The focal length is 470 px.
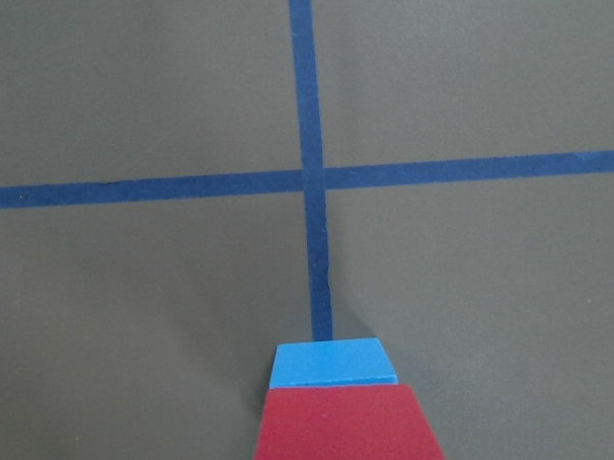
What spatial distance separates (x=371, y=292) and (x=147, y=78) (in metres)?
0.14

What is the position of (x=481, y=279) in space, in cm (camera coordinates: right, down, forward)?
(8.3, 2.3, 22.3)

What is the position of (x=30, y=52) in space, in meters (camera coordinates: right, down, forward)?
(-0.127, -0.082, 0.217)

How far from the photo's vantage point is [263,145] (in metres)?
0.22

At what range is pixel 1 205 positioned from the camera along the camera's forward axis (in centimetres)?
22.3

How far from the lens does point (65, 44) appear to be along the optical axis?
0.712 ft

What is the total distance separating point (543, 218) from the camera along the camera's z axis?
0.22 meters

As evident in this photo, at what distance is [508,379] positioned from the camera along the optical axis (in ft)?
0.74

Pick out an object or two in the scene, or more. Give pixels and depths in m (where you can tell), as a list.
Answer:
- red block (348,431): 0.139 m
- blue block (333,364)

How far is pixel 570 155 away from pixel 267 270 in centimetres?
15.2

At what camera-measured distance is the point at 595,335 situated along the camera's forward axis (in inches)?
8.84

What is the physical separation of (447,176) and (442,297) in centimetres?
5.7

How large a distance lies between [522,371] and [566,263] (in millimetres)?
56

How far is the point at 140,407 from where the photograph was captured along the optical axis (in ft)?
0.75

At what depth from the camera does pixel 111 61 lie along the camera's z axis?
21.7cm
